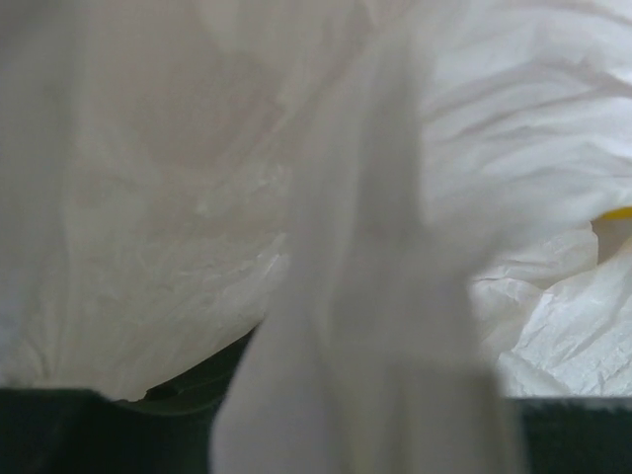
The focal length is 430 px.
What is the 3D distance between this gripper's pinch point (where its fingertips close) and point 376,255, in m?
0.026

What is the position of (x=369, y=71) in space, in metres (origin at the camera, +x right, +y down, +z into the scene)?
(0.020, -0.060, 0.152)

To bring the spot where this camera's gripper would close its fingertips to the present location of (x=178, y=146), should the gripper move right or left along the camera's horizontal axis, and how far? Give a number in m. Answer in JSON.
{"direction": "left", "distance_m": 0.053}

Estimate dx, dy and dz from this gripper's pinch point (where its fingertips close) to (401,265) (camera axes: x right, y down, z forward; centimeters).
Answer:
(2.5, -1.5, 0.9)

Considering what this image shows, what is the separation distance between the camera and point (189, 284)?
0.159m

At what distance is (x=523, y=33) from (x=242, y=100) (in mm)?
111

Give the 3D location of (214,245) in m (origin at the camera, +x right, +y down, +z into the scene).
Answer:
(-0.036, 0.003, 0.159)

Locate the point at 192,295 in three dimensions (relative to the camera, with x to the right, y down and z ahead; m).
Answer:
(-0.045, 0.021, 0.159)

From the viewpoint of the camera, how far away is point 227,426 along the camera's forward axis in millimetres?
65

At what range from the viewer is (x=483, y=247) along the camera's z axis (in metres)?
0.164

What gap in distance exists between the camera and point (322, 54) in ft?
0.491

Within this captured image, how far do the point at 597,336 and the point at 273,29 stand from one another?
0.562 feet

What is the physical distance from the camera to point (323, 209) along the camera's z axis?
6.27 inches

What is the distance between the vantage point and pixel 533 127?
16.6 centimetres

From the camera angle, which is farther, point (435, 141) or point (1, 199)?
point (435, 141)

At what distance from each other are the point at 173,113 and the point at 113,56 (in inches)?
0.89

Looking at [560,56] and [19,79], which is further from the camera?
[560,56]

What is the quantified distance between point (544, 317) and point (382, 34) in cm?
12.4

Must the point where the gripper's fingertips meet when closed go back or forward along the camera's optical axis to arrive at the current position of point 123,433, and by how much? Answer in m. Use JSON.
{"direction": "back", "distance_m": 0.105}

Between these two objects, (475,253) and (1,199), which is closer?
(1,199)

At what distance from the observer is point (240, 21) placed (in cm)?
14.3

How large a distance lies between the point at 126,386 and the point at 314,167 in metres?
0.105

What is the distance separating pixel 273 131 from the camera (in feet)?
0.507

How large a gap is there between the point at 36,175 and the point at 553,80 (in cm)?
19.0

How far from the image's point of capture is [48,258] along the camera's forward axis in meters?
0.144
